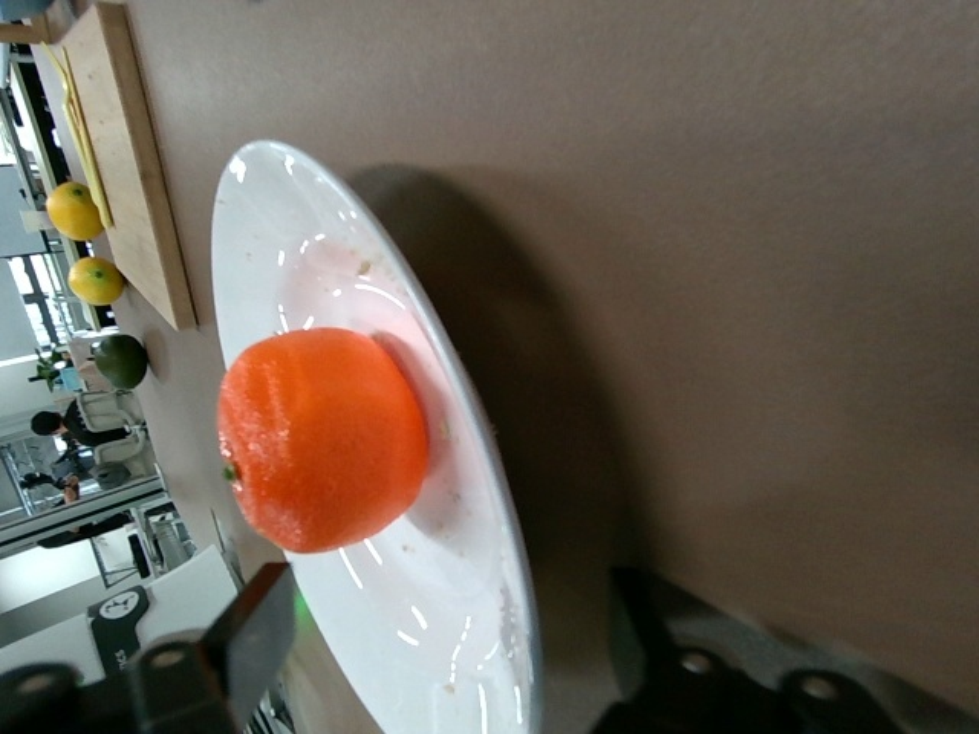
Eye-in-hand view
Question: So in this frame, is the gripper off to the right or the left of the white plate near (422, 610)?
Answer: right

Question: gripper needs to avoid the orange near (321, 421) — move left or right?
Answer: right

